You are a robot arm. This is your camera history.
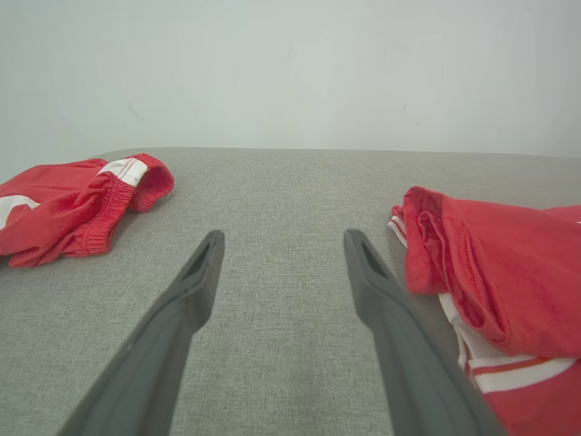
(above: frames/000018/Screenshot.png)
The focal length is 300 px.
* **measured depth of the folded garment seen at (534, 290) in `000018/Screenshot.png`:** 18.7 cm
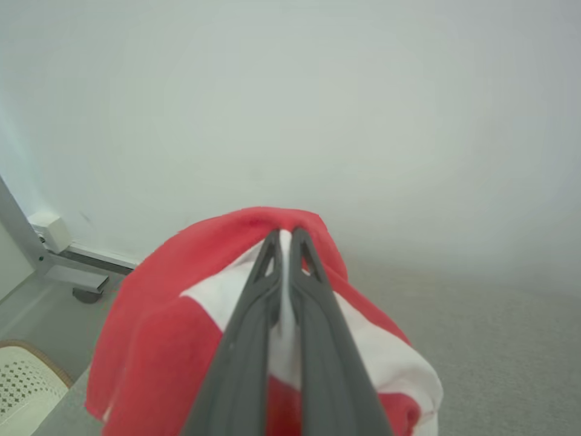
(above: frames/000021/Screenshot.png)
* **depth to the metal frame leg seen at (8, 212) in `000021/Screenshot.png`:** 61.3 cm
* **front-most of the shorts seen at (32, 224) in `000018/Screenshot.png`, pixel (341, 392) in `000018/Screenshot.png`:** Pixel (341, 392) in `000018/Screenshot.png`
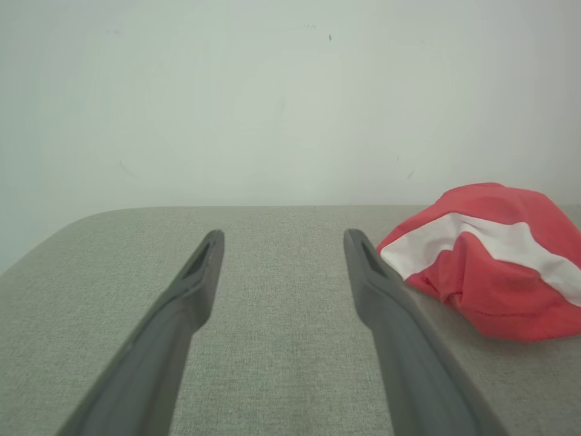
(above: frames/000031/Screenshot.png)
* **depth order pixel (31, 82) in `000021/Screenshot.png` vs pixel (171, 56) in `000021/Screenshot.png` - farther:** Pixel (31, 82) in `000021/Screenshot.png`
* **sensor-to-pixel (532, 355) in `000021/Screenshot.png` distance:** 27.1 cm
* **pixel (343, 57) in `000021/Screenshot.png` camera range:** 38.2 cm
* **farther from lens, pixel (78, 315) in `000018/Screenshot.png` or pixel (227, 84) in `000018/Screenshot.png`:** Pixel (227, 84) in `000018/Screenshot.png`
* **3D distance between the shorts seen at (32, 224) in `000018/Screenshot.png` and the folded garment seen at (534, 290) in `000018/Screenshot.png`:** 36.2 cm
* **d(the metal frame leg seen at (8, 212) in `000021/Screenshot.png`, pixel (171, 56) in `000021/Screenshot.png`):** 53.8 cm
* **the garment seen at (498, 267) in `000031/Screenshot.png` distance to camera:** 20.8 cm
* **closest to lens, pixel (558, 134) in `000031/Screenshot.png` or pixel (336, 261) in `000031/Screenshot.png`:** Pixel (336, 261) in `000031/Screenshot.png`
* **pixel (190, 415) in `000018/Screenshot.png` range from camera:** 15.6 cm
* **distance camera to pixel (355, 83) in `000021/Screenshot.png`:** 39.1 cm
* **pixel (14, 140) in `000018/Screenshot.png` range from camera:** 62.6 cm
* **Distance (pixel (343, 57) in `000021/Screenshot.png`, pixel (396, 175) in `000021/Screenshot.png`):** 17.4 cm
